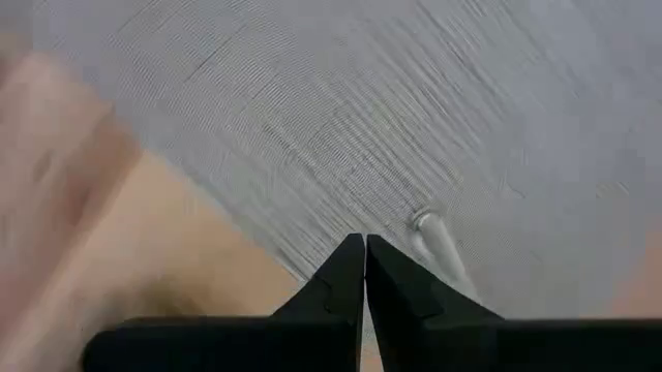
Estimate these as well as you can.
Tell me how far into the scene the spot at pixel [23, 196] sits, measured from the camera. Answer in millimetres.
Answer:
125 mm.
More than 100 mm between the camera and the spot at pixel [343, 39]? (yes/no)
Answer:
Yes.
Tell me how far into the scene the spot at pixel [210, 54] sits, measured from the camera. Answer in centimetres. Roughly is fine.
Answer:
14 cm.
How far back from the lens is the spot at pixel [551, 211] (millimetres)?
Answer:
186 mm.
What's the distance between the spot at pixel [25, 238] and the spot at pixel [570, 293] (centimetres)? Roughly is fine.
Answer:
26 cm.
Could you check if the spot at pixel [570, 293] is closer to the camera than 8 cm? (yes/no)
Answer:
No.
